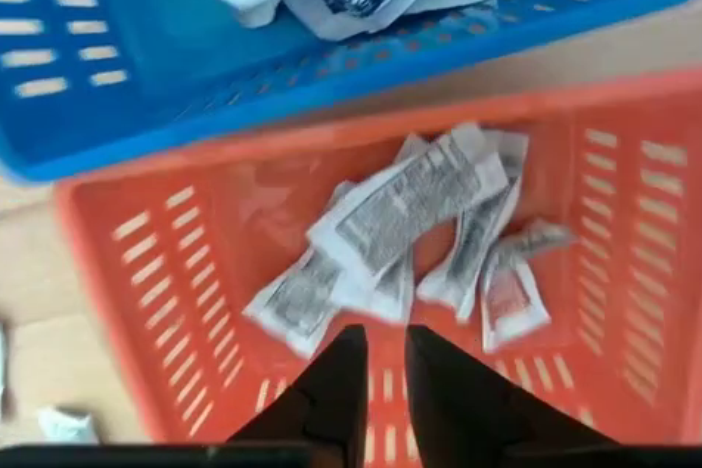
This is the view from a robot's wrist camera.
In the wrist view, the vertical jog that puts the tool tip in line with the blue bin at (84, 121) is 1.8 in up.
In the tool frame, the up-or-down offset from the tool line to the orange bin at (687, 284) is 0.4 in up.
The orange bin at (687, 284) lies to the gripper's right.
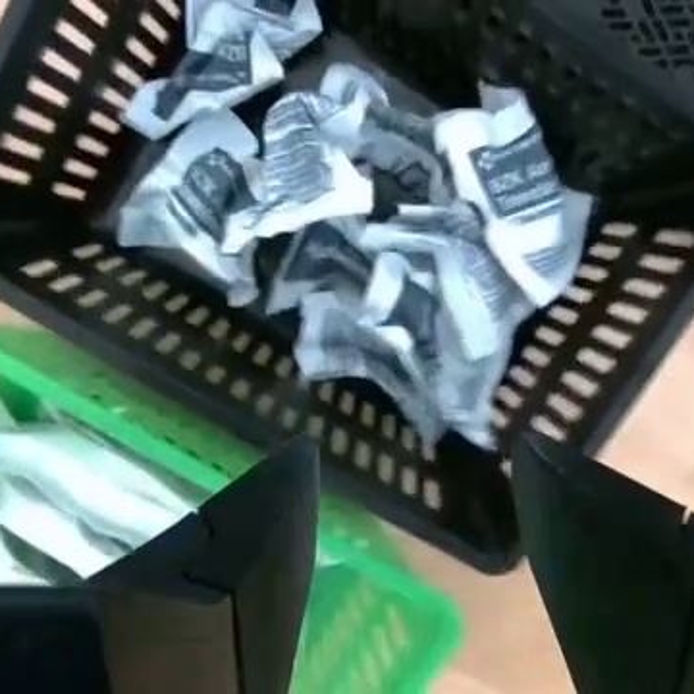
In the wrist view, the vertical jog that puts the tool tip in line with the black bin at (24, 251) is 1.0 in up.
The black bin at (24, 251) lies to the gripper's left.
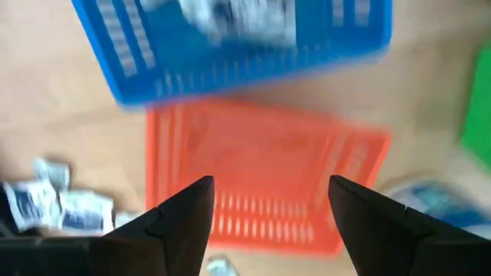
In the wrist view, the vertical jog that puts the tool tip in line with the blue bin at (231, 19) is 2.9 in up.
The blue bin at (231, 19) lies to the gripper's left.
